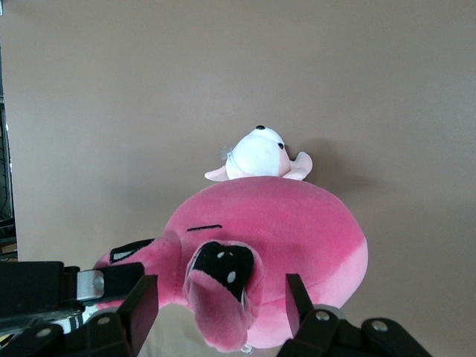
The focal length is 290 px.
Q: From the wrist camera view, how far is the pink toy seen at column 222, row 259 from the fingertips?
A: 1.5 centimeters
